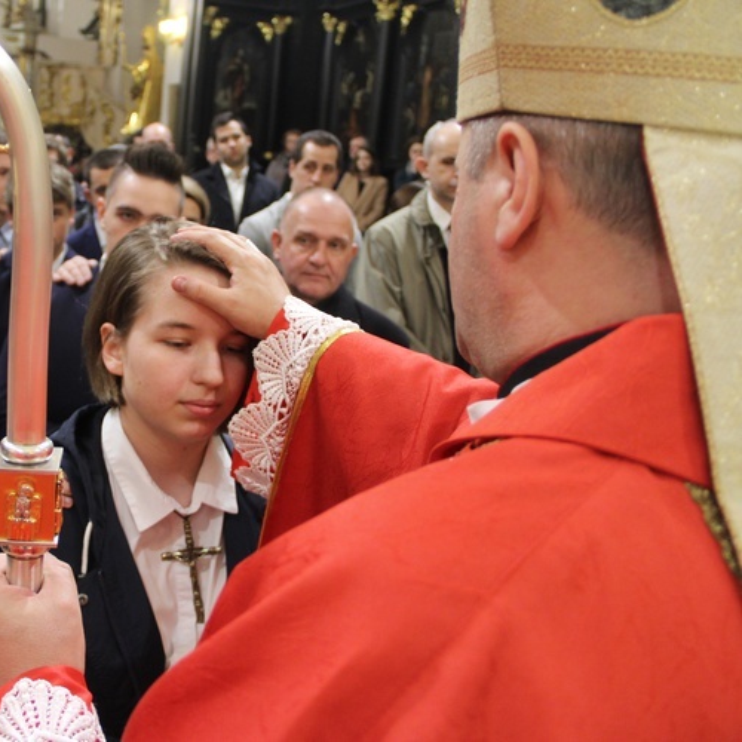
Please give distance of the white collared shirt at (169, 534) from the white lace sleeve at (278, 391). 0.16 m
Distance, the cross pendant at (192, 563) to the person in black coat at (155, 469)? 0.08 m
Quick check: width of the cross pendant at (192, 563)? 0.05 m
